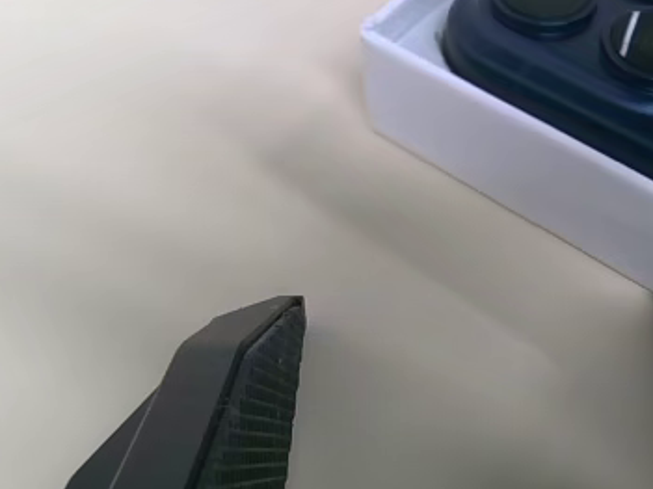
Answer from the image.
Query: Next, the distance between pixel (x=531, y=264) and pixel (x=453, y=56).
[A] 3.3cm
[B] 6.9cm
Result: A
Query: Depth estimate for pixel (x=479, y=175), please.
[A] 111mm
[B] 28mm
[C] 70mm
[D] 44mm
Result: A
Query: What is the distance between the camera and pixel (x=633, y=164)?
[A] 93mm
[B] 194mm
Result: A
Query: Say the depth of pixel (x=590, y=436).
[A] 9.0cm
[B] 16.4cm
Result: A
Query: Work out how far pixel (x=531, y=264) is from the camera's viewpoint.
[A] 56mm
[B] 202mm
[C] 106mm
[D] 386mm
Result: C
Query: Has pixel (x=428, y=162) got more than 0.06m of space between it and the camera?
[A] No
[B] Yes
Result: B
